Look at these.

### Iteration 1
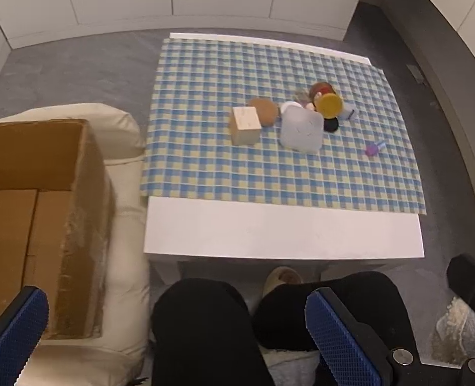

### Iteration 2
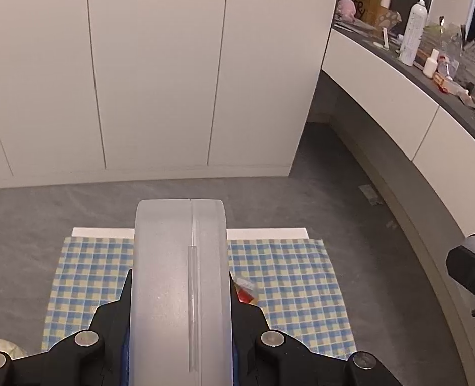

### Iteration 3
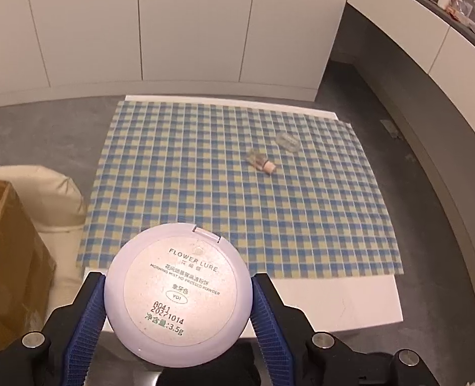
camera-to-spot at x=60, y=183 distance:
45.5cm
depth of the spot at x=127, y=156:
57.6cm
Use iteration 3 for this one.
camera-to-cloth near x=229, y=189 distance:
57.0cm
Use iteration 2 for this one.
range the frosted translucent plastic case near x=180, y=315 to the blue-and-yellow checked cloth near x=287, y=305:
55.7cm
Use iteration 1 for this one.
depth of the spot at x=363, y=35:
157.8cm
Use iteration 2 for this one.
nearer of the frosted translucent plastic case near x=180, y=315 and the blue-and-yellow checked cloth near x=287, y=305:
the frosted translucent plastic case
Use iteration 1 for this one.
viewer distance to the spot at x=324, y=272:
96.7cm
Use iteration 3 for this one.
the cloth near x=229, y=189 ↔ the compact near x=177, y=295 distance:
46.8cm
